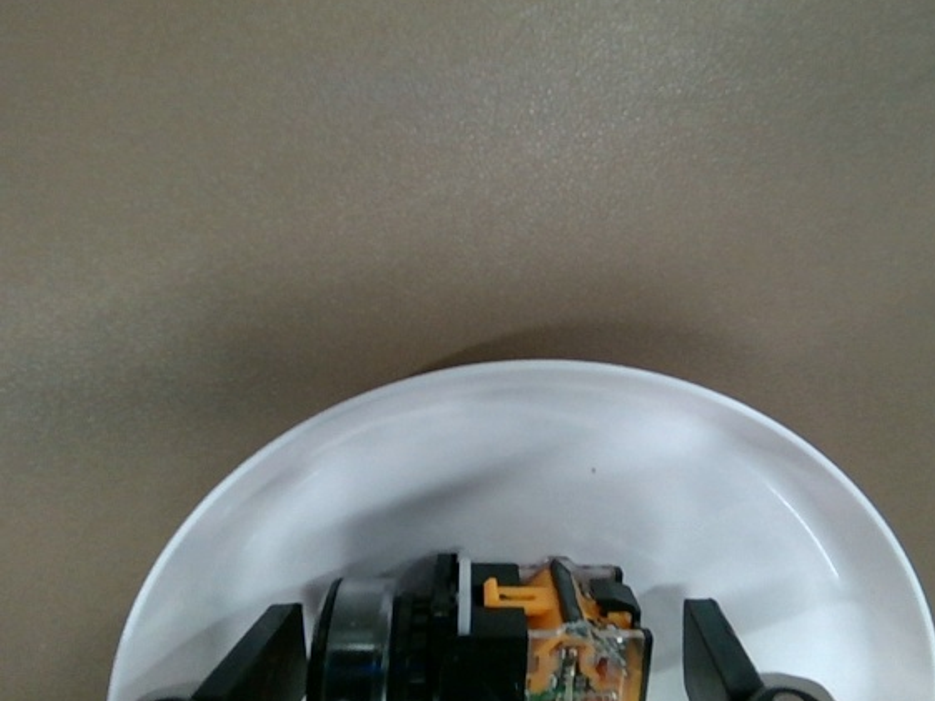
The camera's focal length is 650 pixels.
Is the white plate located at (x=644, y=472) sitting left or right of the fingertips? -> right
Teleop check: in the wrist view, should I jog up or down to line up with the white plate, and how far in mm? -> up by 41 millimetres
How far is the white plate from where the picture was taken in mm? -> 146 millimetres
